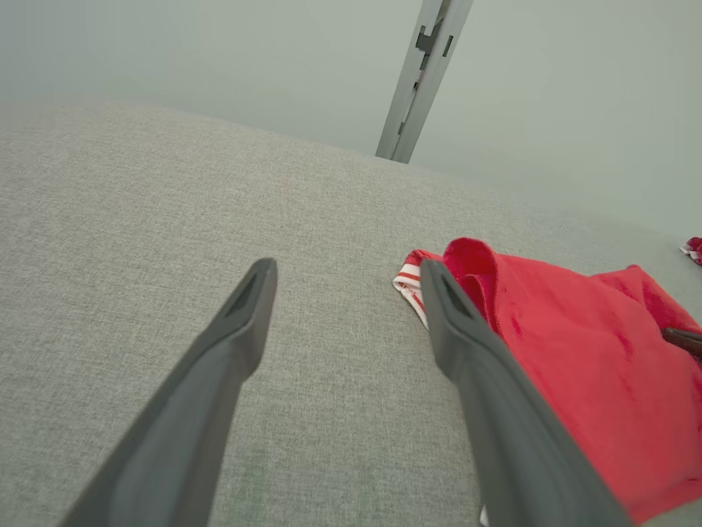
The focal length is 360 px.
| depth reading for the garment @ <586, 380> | 7.7 inches. |
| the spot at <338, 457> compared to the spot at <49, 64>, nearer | The spot at <338, 457>. |
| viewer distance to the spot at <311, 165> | 14.2 inches. |
